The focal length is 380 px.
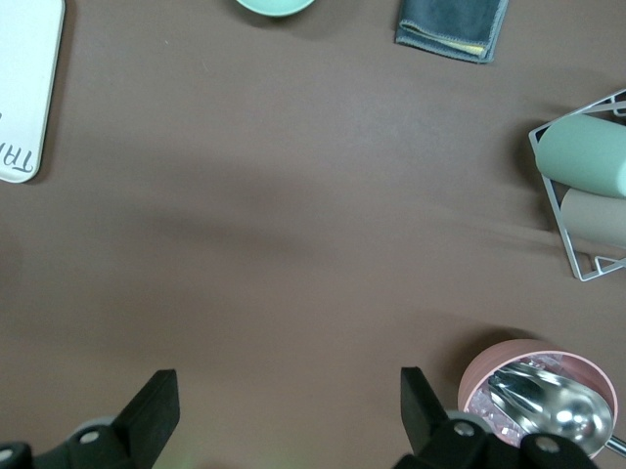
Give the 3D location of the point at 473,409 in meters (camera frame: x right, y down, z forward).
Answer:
(0.227, 0.250, 0.539)

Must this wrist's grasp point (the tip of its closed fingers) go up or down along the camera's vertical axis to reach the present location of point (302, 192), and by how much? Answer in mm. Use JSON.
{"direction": "up", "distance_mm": 119}

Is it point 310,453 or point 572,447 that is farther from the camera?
point 310,453

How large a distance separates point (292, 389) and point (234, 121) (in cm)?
40.7

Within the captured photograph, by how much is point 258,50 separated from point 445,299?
0.425m

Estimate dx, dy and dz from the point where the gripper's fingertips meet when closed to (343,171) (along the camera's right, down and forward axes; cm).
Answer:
(4.9, -14.7, 34.6)

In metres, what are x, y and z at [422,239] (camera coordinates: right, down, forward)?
(0.149, 0.005, 0.529)

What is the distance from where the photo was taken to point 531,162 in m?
0.502

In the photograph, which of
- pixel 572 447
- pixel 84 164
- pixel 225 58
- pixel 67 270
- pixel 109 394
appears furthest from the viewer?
pixel 109 394

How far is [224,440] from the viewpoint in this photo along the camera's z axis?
0.614 meters

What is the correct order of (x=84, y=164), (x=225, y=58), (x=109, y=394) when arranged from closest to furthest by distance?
(x=225, y=58) < (x=84, y=164) < (x=109, y=394)

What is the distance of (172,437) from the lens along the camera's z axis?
61.5 cm

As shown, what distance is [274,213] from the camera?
524mm

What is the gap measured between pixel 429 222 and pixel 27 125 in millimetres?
556

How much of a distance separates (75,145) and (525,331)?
691 mm

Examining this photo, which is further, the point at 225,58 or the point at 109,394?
the point at 109,394

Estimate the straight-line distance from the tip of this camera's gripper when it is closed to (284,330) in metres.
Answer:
0.412

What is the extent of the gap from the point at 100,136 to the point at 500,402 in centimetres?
66.6

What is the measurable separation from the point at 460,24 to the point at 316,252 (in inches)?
13.38

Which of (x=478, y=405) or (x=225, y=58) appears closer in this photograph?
(x=225, y=58)

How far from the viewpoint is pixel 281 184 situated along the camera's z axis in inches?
20.26

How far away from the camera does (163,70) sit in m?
0.484

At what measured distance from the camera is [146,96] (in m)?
0.491

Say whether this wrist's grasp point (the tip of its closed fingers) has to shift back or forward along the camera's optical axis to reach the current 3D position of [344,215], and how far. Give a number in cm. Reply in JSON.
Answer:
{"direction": "forward", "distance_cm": 35.9}

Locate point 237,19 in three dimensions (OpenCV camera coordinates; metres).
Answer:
(-0.097, -0.271, 0.468)

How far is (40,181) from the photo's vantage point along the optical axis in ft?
1.702

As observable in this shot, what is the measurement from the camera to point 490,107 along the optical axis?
1.597 feet
